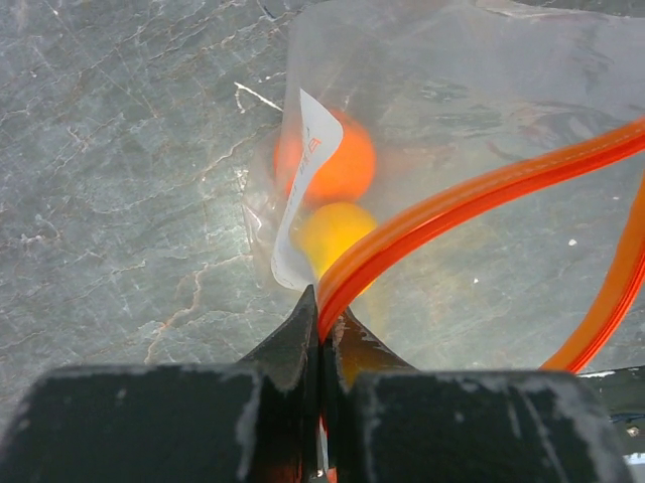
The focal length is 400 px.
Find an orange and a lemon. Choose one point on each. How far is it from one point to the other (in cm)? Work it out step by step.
Orange: at (344, 178), depth ≈ 34.3 cm
Lemon: at (316, 231), depth ≈ 34.9 cm
Gap across the image ≈ 5.2 cm
Depth gap = 34.9 - 34.3 = 0.6 cm
Distance = √(gap across the image² + depth gap²) = √(5.2² + 0.6²) = 5.2 cm
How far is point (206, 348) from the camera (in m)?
0.394
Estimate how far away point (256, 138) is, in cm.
34.0
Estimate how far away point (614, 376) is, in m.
0.415
